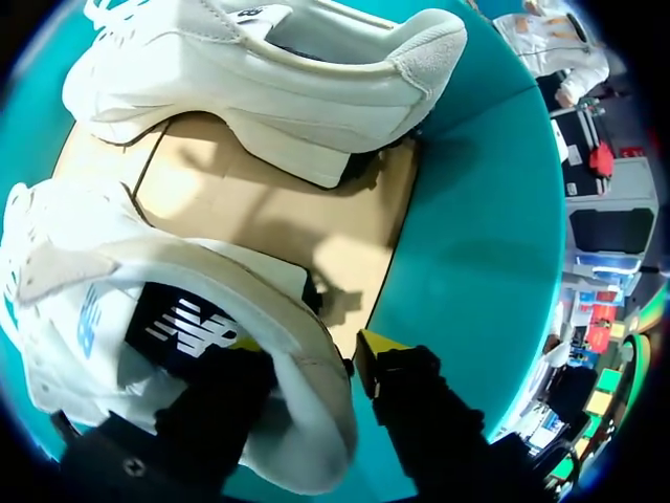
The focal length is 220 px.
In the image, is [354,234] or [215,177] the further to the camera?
[354,234]

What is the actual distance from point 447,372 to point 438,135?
184mm

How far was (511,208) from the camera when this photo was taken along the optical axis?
8.3 centimetres

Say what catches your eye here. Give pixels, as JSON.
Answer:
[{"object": "pale shoe", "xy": [127, 272]}]

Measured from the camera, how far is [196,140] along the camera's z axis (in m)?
0.13

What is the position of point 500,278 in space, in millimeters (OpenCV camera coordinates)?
(83, 14, 80)

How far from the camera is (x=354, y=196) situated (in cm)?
16.6

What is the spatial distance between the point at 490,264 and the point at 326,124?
4.17 inches

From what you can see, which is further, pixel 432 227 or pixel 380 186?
pixel 380 186

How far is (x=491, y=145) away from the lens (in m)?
0.10

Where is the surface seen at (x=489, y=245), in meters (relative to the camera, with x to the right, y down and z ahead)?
(0.086, -0.002, 0.093)

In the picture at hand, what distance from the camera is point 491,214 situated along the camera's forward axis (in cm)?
9.6

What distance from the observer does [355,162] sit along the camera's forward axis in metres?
0.13

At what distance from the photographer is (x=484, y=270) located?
92 mm

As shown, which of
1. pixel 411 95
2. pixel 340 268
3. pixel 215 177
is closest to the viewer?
pixel 411 95

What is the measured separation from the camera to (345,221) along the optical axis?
0.17 metres

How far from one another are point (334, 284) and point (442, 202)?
99 mm

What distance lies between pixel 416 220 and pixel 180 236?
0.574 ft
